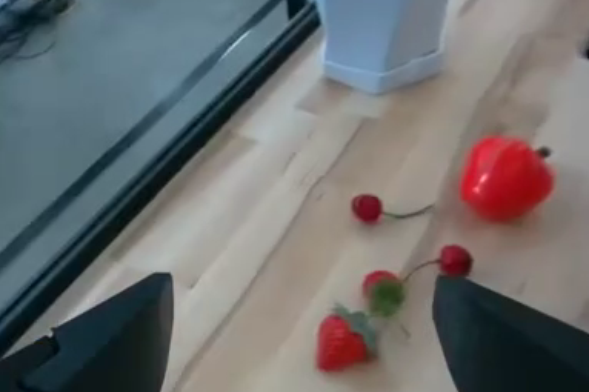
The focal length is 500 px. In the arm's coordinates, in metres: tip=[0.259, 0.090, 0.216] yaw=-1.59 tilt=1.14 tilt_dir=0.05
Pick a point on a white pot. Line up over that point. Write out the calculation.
White pot: pixel (379, 6)
Where the gripper would land: below the picture
Gap right in the picture ≈ 0.077 m
Gap up in the picture ≈ 0.363 m
Picture right, in the arm's axes = (cos(yaw), sin(yaw)) = (cos(-1.59), sin(-1.59)) = (-0.019, -1.000)
Picture up, in the arm's axes = (-sin(yaw), cos(yaw)) = (1.000, -0.019)
Move = gap right × picture right + gap up × picture up = 0.077 × (-0.019, -1.000) + 0.363 × (1.000, -0.019) = (0.362, -0.084) m
New position = tip + move = (0.259, 0.090) + (0.362, -0.084) = (0.621, 0.006) m
Length of the move = √(0.362² + (-0.084)²) = 0.372 m
Lined up already (within 0.02 m)? 0.372 ≥ 0.02, so no
